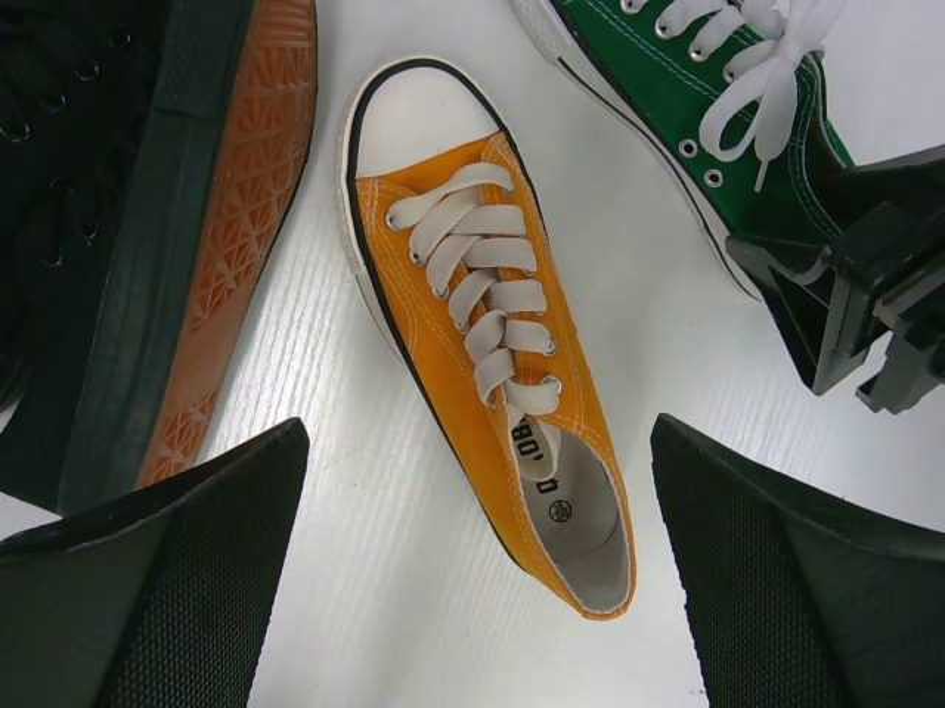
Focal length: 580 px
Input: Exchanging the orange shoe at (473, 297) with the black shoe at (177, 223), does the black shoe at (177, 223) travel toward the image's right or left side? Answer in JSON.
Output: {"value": "right"}
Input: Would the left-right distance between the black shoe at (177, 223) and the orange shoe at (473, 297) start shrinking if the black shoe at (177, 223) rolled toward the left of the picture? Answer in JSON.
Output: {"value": "no"}
